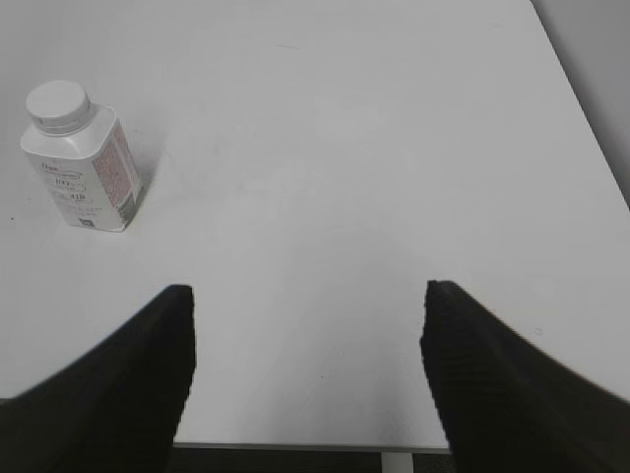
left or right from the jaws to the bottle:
Left.
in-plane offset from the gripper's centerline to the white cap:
Left 0.17 m, up 0.01 m.
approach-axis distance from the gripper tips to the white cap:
0.24 m.
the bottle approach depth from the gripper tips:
0.24 m.
